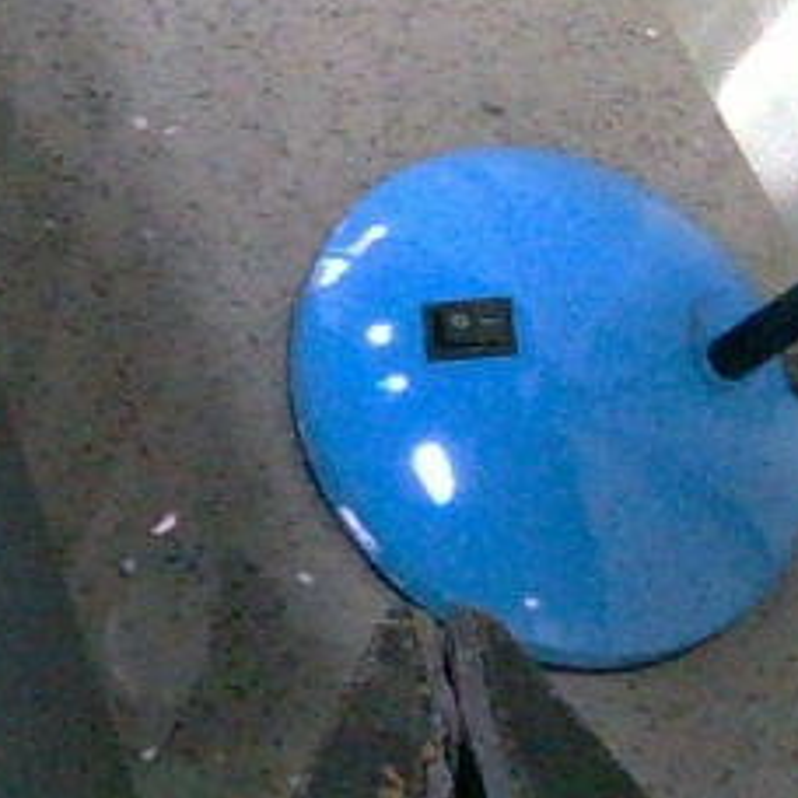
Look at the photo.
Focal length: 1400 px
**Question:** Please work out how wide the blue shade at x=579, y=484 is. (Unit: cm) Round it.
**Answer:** Approximately 14 centimetres

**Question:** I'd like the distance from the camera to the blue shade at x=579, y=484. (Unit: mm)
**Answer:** Approximately 320 millimetres

